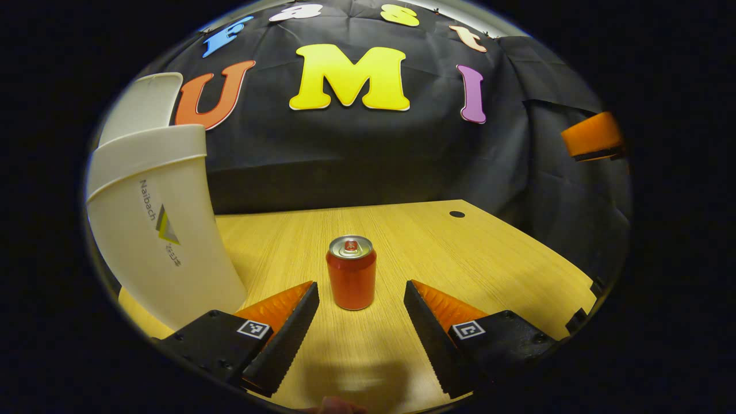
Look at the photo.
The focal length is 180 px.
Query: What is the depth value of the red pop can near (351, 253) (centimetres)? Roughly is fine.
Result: 20
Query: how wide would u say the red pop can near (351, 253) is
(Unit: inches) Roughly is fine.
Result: 2
